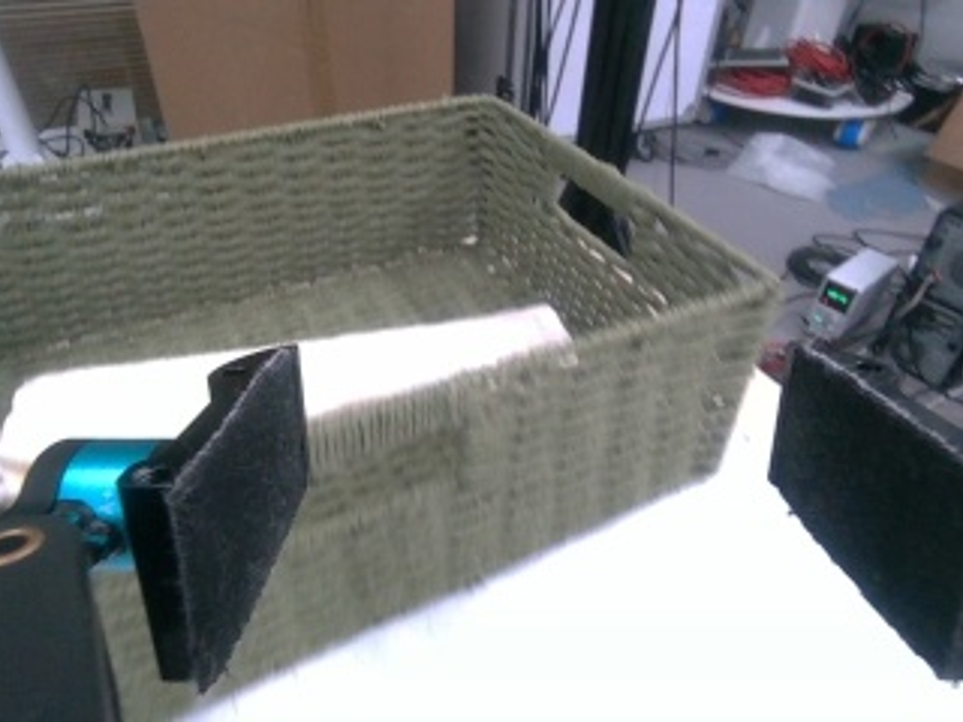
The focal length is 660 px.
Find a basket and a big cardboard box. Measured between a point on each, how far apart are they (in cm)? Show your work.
Basket: at (362, 221), depth ≈ 45.4 cm
Big cardboard box: at (257, 61), depth ≈ 147.7 cm
Difference in the image plane ≈ 71.1 cm
Depth difference = 147.7 - 45.4 = 102.3 cm
Distance = √(difference in the image plane² + depth difference²) = √(71.1² + 102.3²) = 124.6 cm
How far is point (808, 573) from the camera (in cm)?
30.5
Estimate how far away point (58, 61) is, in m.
2.192
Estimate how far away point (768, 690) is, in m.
0.262
